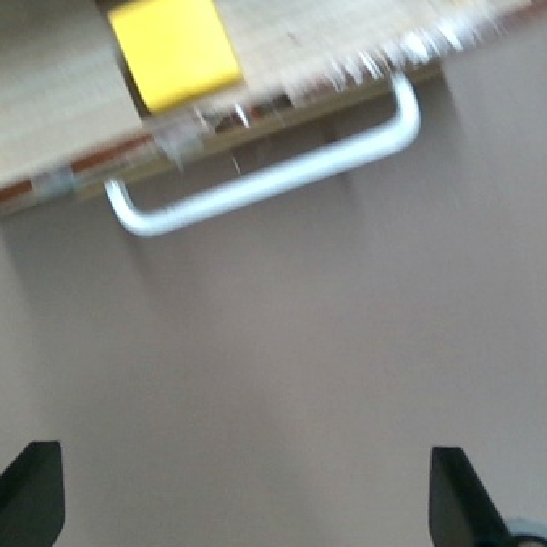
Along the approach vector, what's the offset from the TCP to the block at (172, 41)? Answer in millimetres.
153
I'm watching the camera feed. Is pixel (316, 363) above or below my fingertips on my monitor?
above
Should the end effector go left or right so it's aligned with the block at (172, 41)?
left
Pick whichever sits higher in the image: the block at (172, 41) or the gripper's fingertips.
the block at (172, 41)
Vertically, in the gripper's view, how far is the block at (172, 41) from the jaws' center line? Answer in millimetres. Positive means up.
135
